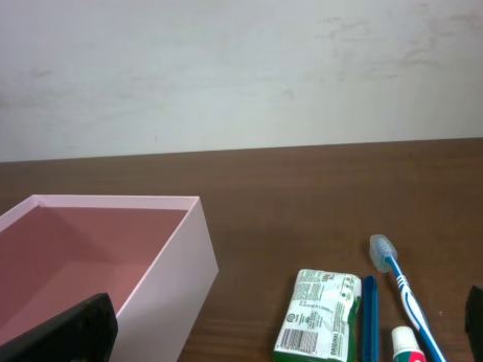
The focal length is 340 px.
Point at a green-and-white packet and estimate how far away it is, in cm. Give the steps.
Position in the image: (318, 320)
Opposite edges: (284, 318), (355, 328)
Span in pixels = √((355 − 284)² + (328 − 318)²) = 72 px
True span ≈ 5.4 cm
Depth = focal length × true span ÷ span in pixels = 340 × 5.4 ÷ 72 = 25.5 cm
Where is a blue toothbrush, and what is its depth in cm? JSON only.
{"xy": [405, 298], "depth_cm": 28.3}
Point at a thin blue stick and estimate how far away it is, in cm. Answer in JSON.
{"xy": [368, 324], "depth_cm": 26.8}
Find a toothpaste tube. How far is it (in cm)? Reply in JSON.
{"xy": [412, 355], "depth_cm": 22.9}
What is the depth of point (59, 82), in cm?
62.2
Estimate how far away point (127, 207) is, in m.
0.337
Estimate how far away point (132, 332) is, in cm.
21.3
